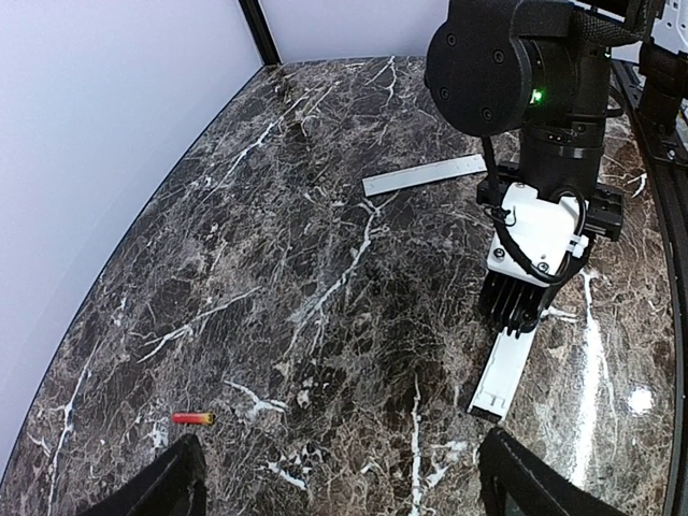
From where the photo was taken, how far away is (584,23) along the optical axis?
0.123 metres

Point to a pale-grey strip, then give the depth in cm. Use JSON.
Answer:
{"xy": [425, 175], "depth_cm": 41.8}

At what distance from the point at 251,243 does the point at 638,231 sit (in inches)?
17.40

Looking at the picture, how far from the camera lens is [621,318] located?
0.263 metres

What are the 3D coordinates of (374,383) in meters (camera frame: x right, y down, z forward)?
(0.033, 0.104, 0.299)

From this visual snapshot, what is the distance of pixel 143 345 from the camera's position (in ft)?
1.246

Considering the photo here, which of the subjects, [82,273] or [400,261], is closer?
[400,261]

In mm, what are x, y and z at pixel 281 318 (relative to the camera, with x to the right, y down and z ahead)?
(-53, 58, 357)

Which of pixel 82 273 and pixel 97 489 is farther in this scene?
pixel 82 273

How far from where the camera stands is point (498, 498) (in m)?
0.078

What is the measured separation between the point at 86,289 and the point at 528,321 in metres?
0.571

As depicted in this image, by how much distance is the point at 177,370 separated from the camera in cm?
35.1

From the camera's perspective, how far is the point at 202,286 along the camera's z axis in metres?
0.409

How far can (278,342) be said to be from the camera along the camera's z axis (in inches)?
13.53

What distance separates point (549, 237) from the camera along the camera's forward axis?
169 millimetres

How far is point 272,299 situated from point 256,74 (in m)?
0.577

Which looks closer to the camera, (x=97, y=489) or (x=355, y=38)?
(x=97, y=489)

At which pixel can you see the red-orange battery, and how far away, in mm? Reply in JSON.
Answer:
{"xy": [195, 417], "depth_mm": 306}

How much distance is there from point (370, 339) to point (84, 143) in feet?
1.582
